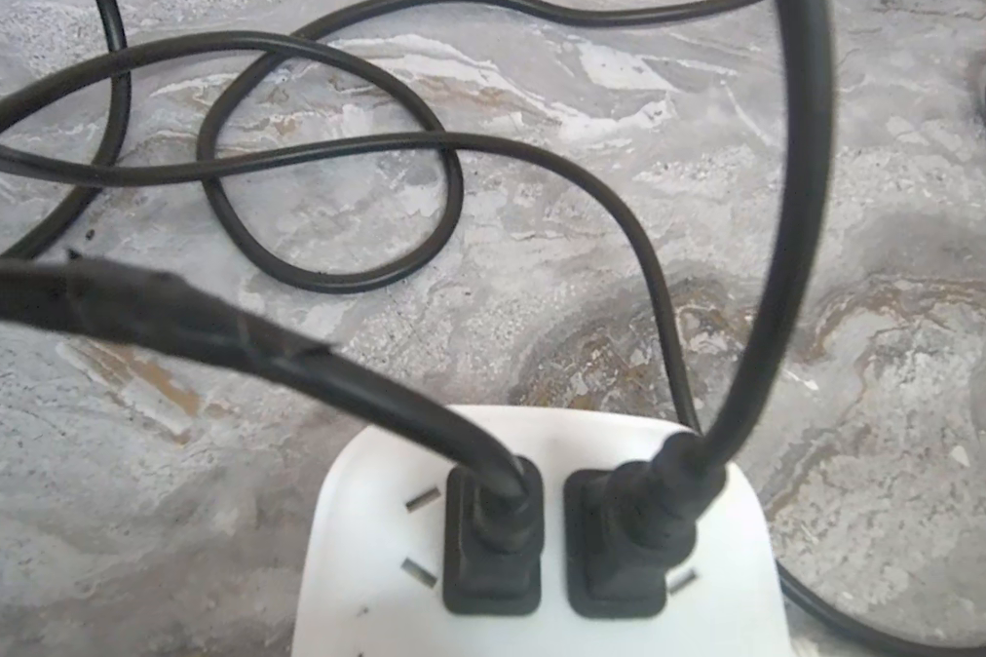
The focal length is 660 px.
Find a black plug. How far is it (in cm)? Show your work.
Pixel: (487, 585)
Opposite edges: (444, 534), (543, 538)
Size in pixels = sqrt((543 - 444)**2 + (538 - 534)**2) = 99 px
Real size ~ 1.9 cm
Depth = focal length * real size / size in pixels = 660 * 1.9 / 99 = 12.7 cm
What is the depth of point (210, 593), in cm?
14.6
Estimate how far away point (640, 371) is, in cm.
18.4
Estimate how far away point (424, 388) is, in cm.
17.3
